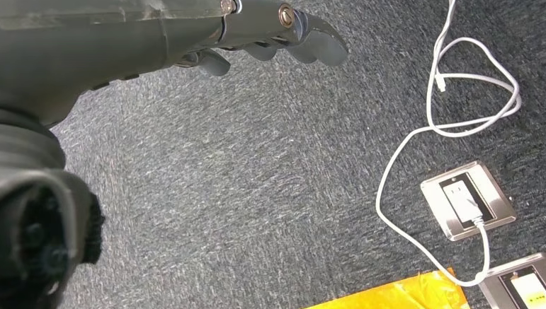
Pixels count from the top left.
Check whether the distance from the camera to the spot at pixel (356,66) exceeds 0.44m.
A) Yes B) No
A
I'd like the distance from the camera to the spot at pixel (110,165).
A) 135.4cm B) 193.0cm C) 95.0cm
C
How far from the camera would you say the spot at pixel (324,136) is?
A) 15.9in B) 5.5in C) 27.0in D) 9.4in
C
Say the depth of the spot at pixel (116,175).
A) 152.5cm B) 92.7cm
B
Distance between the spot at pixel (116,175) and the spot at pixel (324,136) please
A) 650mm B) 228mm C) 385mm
A
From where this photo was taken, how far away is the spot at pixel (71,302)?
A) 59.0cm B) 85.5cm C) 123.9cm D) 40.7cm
B
